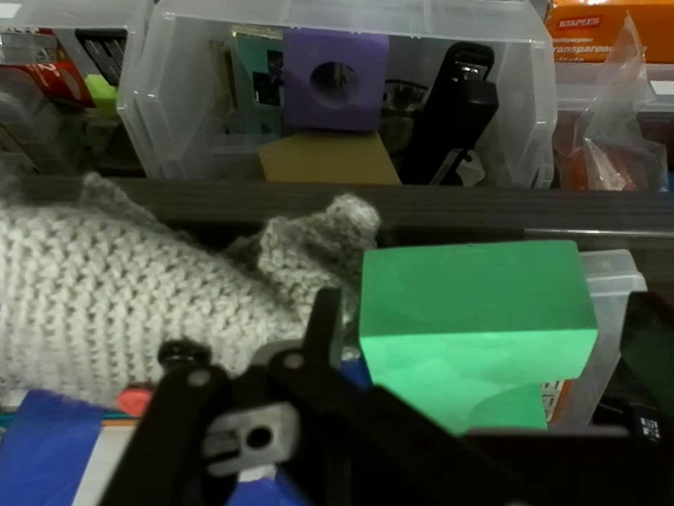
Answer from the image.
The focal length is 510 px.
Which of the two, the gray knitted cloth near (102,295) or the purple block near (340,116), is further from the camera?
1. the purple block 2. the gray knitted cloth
1

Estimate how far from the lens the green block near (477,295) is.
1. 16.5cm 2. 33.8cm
1

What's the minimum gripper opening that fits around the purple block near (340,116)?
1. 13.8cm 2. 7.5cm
2

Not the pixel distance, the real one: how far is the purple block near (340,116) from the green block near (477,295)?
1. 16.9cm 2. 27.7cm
2

